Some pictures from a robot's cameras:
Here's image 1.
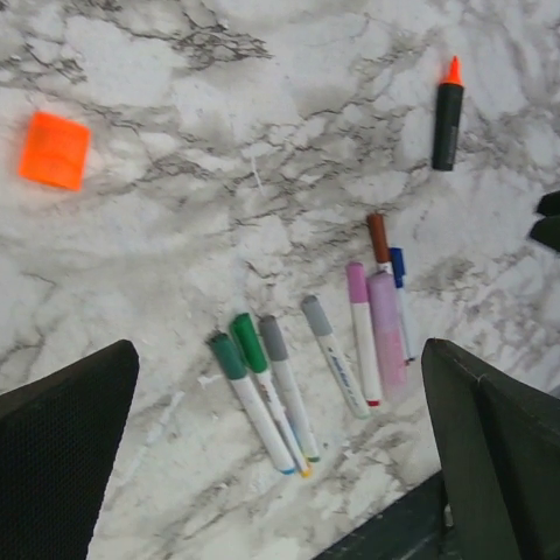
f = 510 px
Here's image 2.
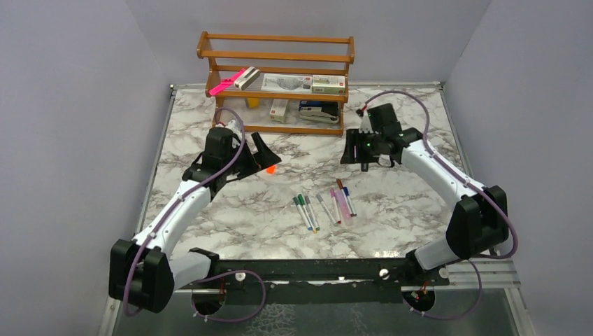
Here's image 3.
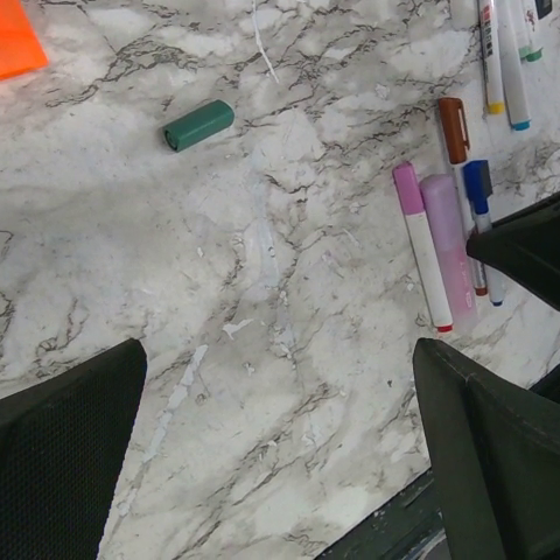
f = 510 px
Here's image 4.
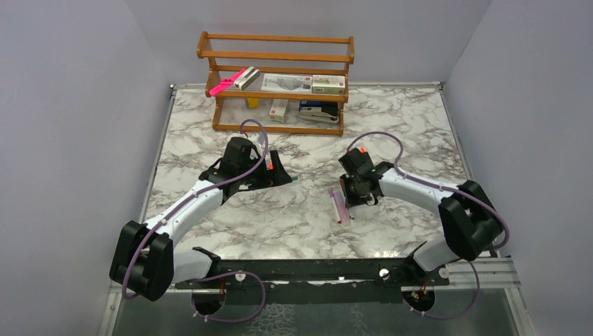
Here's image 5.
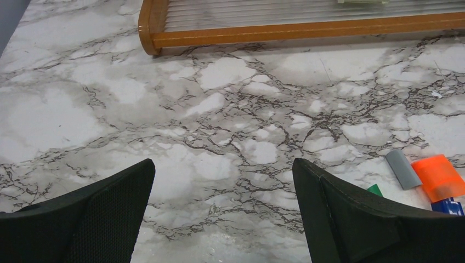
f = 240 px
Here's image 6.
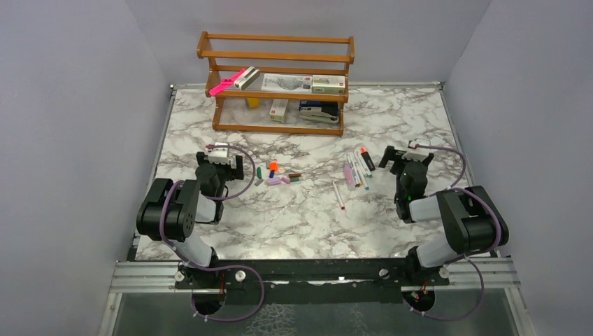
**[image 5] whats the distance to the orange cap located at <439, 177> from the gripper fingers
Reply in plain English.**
Looks like 158 millimeters.

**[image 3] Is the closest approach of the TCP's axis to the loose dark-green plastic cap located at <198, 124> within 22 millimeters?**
no

